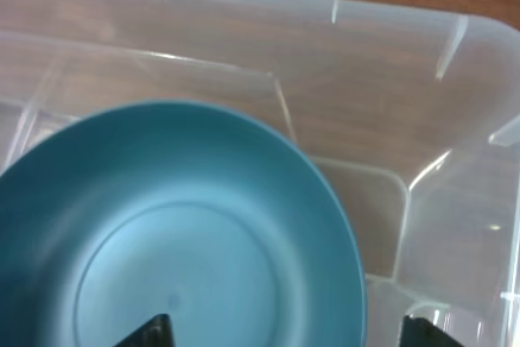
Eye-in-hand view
- Sweeping sideways from the photo's centre, which direction gets you to the edge without ever passing the container seen at x=11, y=46, left or right?
= right
- Would cropping away the right half of the photo leave the part of the container seen at x=11, y=46 in it?
= yes
- Which way should the blue bowl seen at x=166, y=213 slide to reach the nearer side edge of the photo, left or right?
= left
